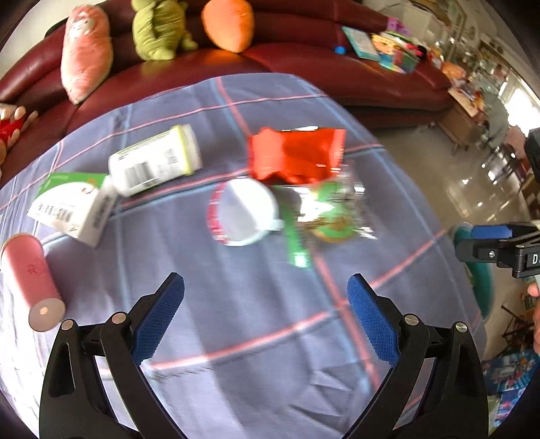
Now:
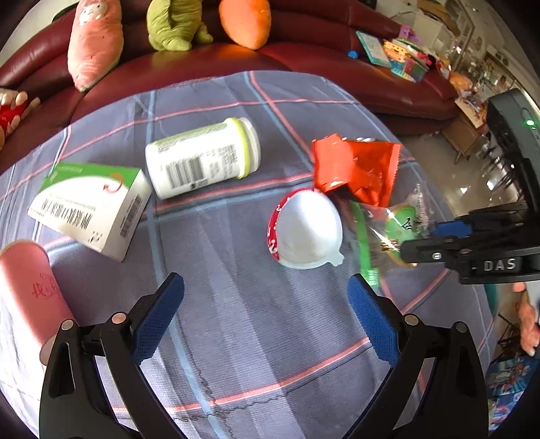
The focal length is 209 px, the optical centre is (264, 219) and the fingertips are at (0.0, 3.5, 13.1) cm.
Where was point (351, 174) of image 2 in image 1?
[281, 162]
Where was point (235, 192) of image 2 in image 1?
[184, 188]
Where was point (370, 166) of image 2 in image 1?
[305, 154]
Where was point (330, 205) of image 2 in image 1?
[268, 193]
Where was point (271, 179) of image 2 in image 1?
[217, 174]
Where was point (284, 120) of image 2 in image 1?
[240, 120]
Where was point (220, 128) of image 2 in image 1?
[164, 135]
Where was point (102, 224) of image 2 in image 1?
[79, 218]
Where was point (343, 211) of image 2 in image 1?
[280, 197]
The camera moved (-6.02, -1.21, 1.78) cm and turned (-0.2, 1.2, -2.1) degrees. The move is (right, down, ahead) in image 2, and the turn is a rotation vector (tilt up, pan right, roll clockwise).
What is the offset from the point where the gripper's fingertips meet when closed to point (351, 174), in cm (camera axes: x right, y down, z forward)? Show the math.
In image 1: (281, 162)
Lens distortion: too large to triangulate
Depth by eye: about 15.9 cm
Right of the camera: about 7.3 cm
Down from the camera: about -3.8 cm
Offset = (right, down, depth) - fingertips = (7.3, -3.8, 15.9) - (0.0, 3.5, 13.1) = (7.3, -7.3, 2.8) cm
Is that point where the fingertips would close? no
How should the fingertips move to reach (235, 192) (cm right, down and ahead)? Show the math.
In image 1: (184, 188)
Lens distortion: too large to triangulate
Depth by eye: about 18.3 cm
Right of the camera = (x - centre x) * depth / focal length = (235 - 264) * 18.3 / 209 = -2.5 cm
Down from the camera = (y - centre y) * depth / focal length = (192 - 219) * 18.3 / 209 = -2.4 cm
Offset = (right, down, depth) - fingertips = (-2.5, -2.4, 18.3) - (0.0, 3.5, 13.1) = (-2.5, -5.9, 5.2) cm
Is that point where the fingertips would close? no
